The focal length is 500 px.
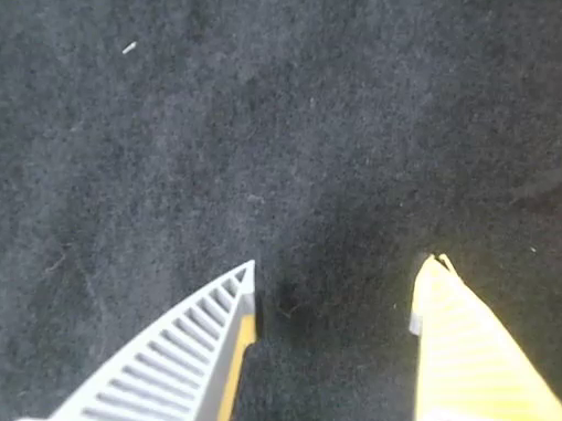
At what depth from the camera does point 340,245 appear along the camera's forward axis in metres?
0.133

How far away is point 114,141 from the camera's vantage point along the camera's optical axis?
0.434 feet

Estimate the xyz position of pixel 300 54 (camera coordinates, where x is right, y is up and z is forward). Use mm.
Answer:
(5, 40, 130)

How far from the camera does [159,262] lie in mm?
134

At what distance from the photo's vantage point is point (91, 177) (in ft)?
0.435

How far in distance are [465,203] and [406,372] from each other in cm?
4.7

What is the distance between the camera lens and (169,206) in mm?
133

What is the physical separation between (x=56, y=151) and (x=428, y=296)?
0.100 meters

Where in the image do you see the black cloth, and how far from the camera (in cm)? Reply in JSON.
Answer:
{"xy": [278, 86], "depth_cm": 13.1}

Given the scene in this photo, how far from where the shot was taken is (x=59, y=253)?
134mm

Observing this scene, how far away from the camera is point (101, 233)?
133mm

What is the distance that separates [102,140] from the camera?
13.2 cm

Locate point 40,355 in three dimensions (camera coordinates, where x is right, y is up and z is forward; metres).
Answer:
(-0.064, -0.038, 0.135)

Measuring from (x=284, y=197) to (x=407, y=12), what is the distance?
0.057m

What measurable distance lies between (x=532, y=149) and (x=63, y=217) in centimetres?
12.4
